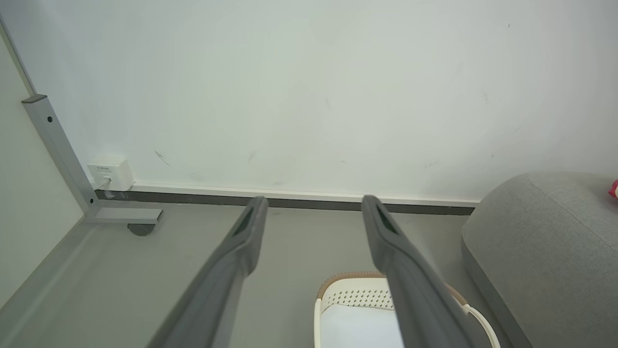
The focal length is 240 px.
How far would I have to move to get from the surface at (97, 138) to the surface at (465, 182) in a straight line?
approx 46.6 inches
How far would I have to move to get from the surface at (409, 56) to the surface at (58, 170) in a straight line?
approx 34.9 inches
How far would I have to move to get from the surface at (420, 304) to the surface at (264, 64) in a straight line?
approx 24.6 inches
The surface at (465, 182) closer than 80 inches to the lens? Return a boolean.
True
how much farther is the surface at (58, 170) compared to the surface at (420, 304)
The gap is 18.3 inches.
